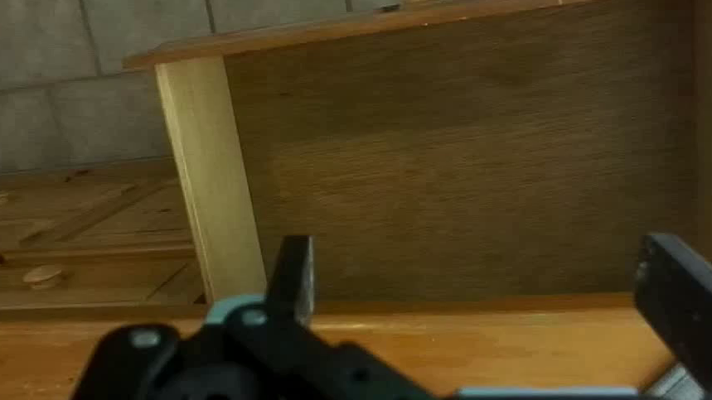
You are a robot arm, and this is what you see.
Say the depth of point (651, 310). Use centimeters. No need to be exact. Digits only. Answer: 15
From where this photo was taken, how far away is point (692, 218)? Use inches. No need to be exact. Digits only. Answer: 23
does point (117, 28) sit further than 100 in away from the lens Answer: Nope
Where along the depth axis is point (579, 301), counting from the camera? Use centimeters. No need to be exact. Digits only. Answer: 41
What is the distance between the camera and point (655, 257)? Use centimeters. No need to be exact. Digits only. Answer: 15
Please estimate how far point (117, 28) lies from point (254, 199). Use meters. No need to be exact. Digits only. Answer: 0.89
